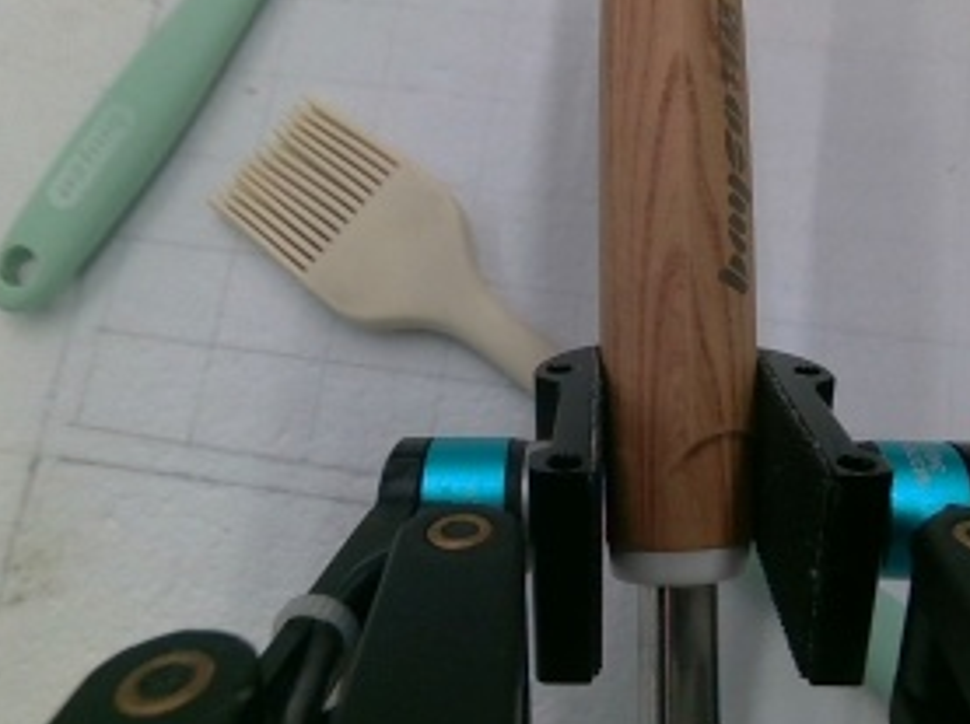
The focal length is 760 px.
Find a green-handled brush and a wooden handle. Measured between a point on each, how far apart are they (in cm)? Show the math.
Green-handled brush: at (138, 134), depth ≈ 15.2 cm
Wooden handle: at (677, 222), depth ≈ 9.0 cm
Offset in the image plane ≈ 10.7 cm
Depth offset = 15.2 − 9.0 = 6.2 cm
Straight-line distance = √(offset in the image plane² + depth offset²) = √(10.7² + 6.2²) = 12.4 cm
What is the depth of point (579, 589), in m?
0.078
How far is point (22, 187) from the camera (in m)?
0.158
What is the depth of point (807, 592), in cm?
7.7
